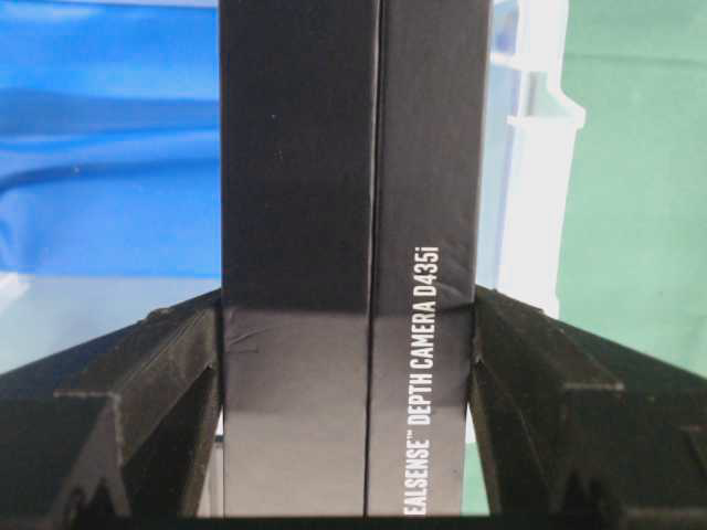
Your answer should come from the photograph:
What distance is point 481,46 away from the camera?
4.77 inches

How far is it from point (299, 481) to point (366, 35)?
0.091 meters

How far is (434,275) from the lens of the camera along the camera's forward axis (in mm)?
135

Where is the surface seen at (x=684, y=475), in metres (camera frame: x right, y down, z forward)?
(0.036, 0.022, 0.078)

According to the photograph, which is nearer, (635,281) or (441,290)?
(441,290)

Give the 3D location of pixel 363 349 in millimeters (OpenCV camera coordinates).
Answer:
(3, 14, 140)

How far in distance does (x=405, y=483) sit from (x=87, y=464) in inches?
3.37

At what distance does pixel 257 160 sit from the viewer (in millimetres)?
127

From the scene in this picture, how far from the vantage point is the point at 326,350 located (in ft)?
0.461

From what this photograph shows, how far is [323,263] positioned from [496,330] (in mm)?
34

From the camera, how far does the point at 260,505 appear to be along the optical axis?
154mm

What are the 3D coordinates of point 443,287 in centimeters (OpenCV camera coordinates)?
(1.8, 0.2, 13.5)

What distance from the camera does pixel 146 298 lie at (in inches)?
16.63

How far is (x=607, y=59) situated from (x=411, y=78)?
0.327 metres

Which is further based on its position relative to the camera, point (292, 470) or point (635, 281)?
point (635, 281)

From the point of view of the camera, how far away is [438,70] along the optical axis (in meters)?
0.122

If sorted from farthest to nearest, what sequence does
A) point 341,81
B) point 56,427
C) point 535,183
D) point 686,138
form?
1. point 686,138
2. point 535,183
3. point 341,81
4. point 56,427

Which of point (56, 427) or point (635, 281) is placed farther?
point (635, 281)

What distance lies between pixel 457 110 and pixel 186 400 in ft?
0.230

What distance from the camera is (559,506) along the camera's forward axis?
98 mm

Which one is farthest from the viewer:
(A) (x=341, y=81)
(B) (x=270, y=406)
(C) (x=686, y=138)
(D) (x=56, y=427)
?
(C) (x=686, y=138)

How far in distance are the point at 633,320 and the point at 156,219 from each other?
29.9cm

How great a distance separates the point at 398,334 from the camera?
139 millimetres
